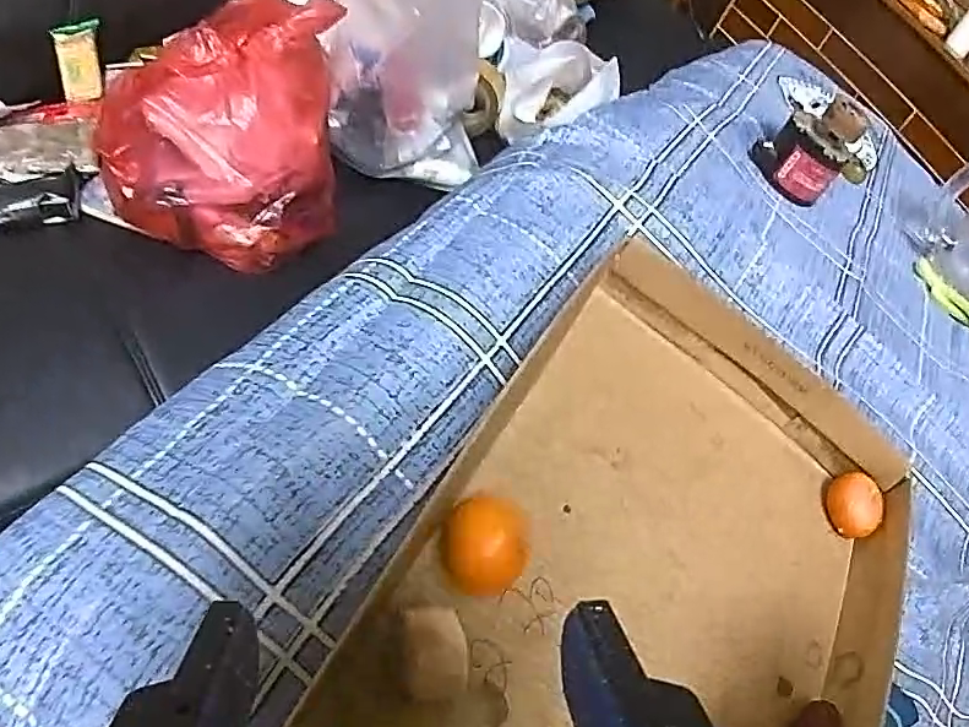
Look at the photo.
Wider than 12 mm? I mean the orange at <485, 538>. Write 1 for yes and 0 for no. 1
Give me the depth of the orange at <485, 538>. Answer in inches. Roughly 9.7 in.
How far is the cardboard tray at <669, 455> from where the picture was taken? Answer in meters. Roughly 0.330 m.
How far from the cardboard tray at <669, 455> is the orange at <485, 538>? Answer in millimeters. Roughly 127 mm.
